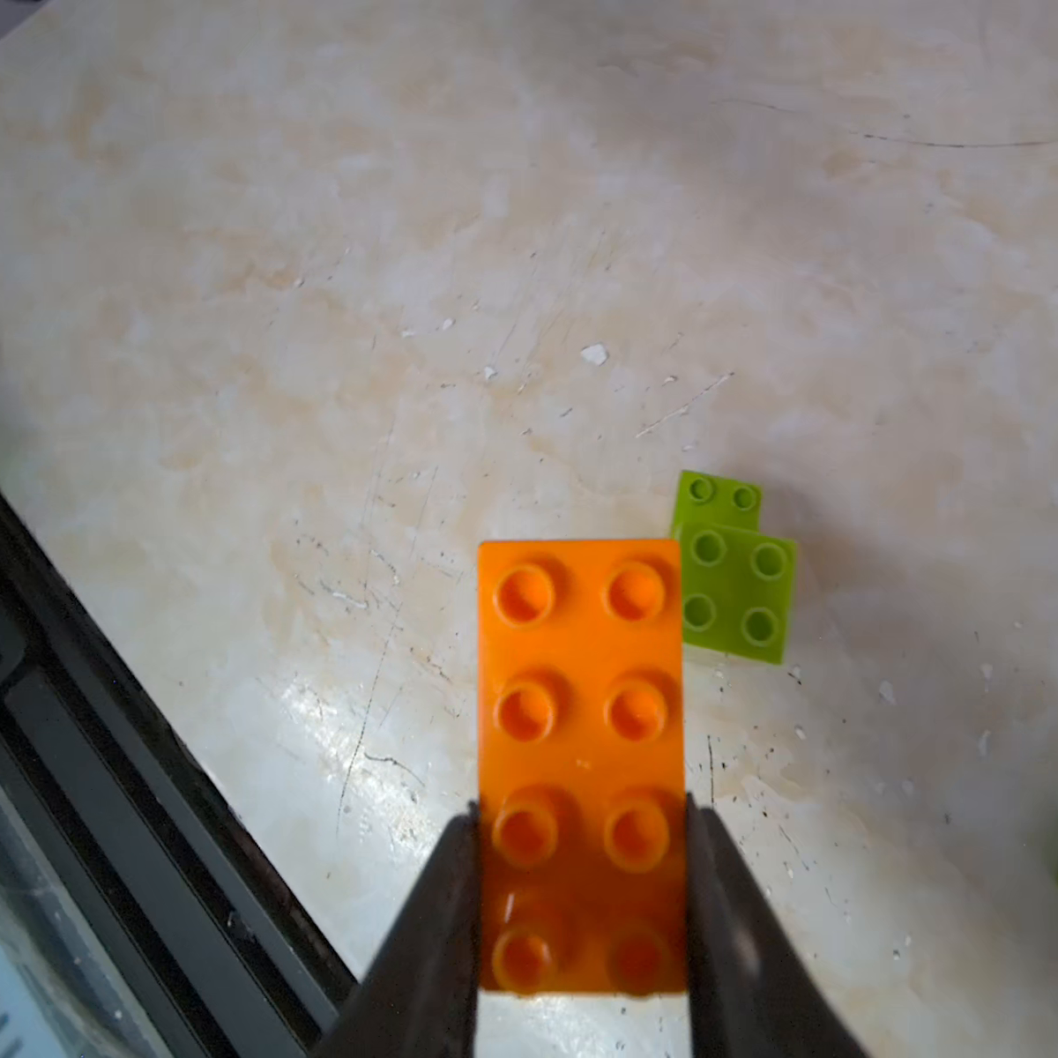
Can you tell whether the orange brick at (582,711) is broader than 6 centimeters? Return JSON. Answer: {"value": false}
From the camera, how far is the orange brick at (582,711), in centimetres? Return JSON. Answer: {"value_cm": 9.1}
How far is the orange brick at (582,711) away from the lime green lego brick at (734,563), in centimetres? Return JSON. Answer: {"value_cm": 8.1}
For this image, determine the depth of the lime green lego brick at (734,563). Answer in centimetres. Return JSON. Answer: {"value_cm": 15.8}
